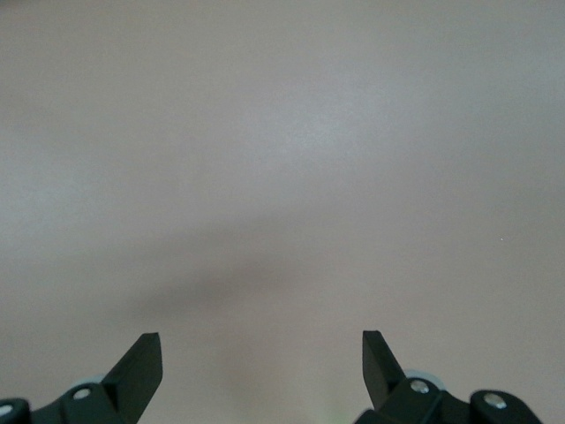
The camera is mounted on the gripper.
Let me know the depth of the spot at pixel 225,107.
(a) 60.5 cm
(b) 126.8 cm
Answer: (a)
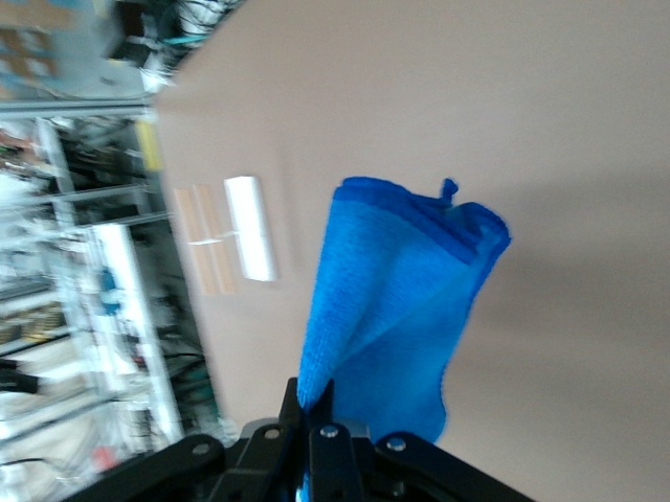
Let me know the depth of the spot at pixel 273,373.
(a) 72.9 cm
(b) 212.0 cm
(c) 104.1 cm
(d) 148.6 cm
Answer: (c)
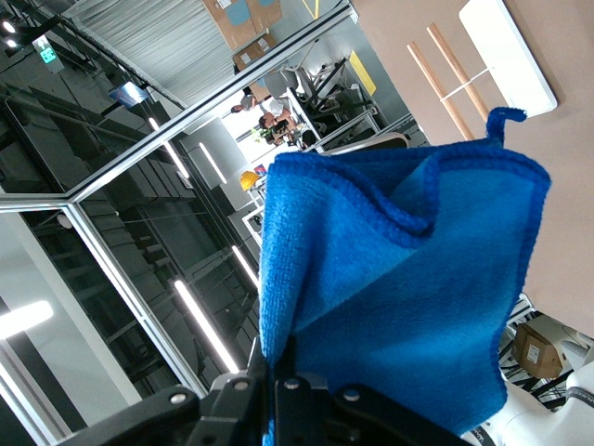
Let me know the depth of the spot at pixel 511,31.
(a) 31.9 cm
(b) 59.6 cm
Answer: (b)
